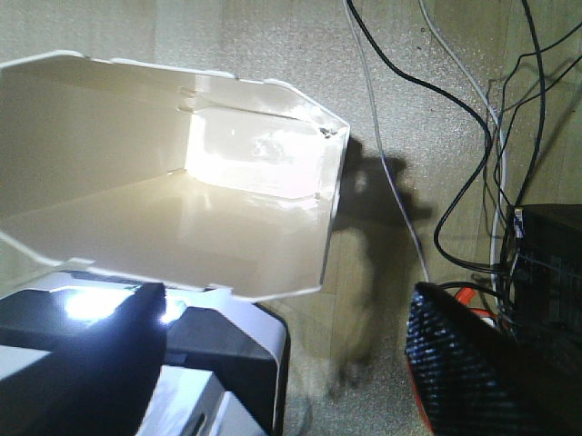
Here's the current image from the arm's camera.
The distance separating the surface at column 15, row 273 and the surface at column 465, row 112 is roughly 89.3 cm.
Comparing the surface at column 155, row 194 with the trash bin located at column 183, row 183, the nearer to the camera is the surface at column 155, row 194.
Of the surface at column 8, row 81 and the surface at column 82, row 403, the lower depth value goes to the surface at column 82, row 403.
